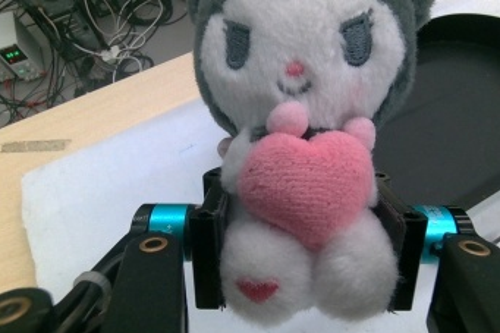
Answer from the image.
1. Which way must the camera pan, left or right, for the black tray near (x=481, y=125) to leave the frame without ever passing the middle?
left
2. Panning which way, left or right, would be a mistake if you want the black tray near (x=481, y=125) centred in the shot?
left
